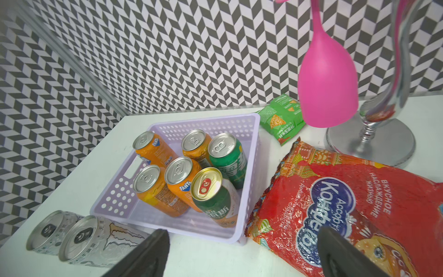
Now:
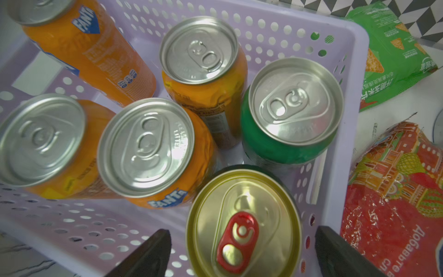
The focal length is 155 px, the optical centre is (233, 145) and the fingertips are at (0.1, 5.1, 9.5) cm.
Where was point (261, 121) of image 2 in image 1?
[213, 154]
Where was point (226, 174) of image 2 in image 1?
[201, 171]
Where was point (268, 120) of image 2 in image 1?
[215, 153]
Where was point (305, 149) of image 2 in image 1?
[227, 157]
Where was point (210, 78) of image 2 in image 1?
[197, 146]
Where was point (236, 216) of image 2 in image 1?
[204, 180]
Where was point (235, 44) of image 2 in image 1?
[204, 134]
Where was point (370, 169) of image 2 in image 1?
[283, 167]
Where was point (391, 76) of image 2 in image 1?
[291, 123]
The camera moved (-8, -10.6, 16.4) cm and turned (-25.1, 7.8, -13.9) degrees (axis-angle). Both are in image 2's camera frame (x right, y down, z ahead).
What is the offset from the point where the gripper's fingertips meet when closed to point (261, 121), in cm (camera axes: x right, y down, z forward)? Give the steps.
Match in image 1: (213, 154)
Lens distortion: small
Without the rotation = (213, 154) rotated by (25.1, -7.8, 13.9) degrees = (195, 74)
Disparity in x = 195 − 261 = -66 px
Pixels from centre = 195 − 233 = -38 px
Depth = (focal length × move right − pixels from centre × move ahead) ÷ disparity = (155 × (-8) − (-38) × 16.4) ÷ (-66) = (-1240 − (-623.2)) ÷ (-66) = -616.8 ÷ (-66) = 9.3 cm
Right of the camera = (x − centre x) × depth ÷ focal length = (261 − 233) × 9.3 ÷ 155 = 1.7 cm
Down from the camera = (y − centre y) × depth ÷ focal length = (121 − 145) × 9.3 ÷ 155 = -1.4 cm
From the fingertips = (right, down, depth) − fingertips = (1.7, -1.4, 9.3) − (0.1, 5.1, 9.5) = (1.6, -6.5, -0.2) cm
Between the fingers? no
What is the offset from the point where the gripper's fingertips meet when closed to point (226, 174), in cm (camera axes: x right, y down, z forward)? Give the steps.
Match in image 1: (201, 171)
Lens distortion: small
Without the rotation = (201, 171) rotated by (25.1, -7.8, 13.9) degrees = (179, 90)
Disparity in y = 90 − 174 = -84 px
Pixels from centre = 90 − 145 = -55 px
Depth = (focal length × move down − pixels from centre × move ahead) ÷ disparity = (155 × (-10.6) − (-55) × 16.4) ÷ (-84) = (-1643 − (-902)) ÷ (-84) = -741 ÷ (-84) = 8.8 cm
Right of the camera = (x − centre x) × depth ÷ focal length = (226 − 233) × 8.8 ÷ 155 = -0.4 cm
Down from the camera = (y − centre y) × depth ÷ focal length = (174 − 145) × 8.8 ÷ 155 = 1.6 cm
From the fingertips = (right, down, depth) − fingertips = (-0.4, 1.6, 8.8) − (0.1, 5.1, 9.5) = (-0.5, -3.5, -0.7) cm
Between the fingers? no
